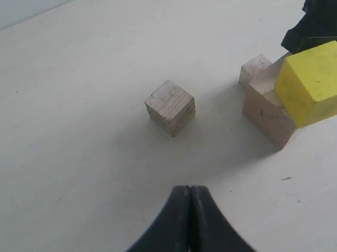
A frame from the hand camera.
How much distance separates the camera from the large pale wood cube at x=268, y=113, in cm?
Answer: 37.9 centimeters
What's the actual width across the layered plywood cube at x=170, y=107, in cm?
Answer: 6.7 centimeters
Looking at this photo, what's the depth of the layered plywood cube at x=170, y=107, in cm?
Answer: 39.6 centimeters
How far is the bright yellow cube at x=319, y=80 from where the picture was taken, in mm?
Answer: 286 millimeters
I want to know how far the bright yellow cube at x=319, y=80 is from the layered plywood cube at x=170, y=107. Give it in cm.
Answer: 18.7 centimeters
